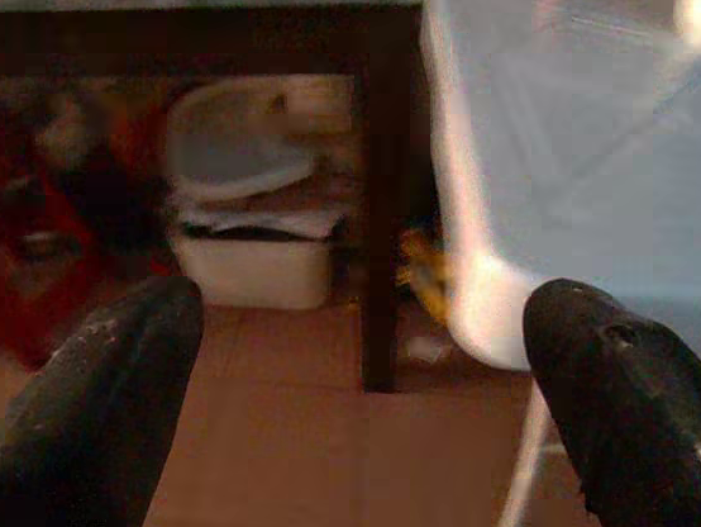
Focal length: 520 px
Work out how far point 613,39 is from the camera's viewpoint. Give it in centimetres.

Estimated at 38.2 cm.

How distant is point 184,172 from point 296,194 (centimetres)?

Estimated: 22.8 cm.

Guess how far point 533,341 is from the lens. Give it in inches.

It's roughly 4.0 in from the lens.

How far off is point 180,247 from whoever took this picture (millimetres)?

Point 180,247 sits about 1008 mm away.

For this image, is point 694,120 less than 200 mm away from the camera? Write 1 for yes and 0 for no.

0

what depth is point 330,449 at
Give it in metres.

It's about 0.901 m away.

